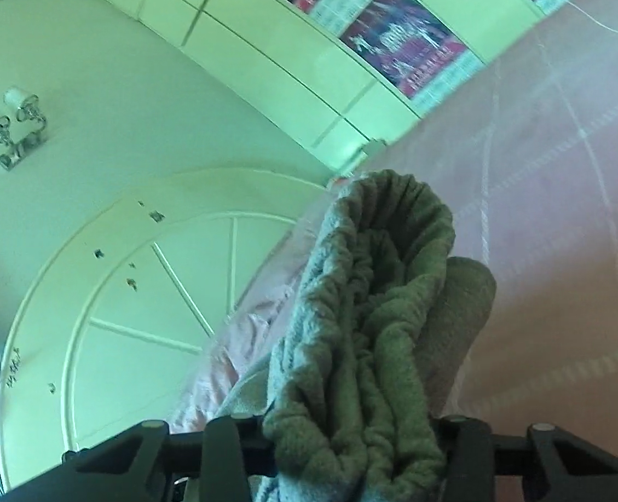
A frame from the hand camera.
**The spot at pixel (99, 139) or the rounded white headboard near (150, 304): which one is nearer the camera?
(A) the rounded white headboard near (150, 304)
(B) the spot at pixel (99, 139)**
(A) the rounded white headboard near (150, 304)

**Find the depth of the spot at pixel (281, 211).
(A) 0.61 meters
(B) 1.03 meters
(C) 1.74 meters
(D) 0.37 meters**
(C) 1.74 meters

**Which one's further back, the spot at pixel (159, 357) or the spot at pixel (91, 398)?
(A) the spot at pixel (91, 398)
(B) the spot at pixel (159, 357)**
(B) the spot at pixel (159, 357)

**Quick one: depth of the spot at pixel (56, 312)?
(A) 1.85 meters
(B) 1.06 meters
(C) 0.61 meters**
(B) 1.06 meters

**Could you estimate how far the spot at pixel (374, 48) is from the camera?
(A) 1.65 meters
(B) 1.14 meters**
(A) 1.65 meters

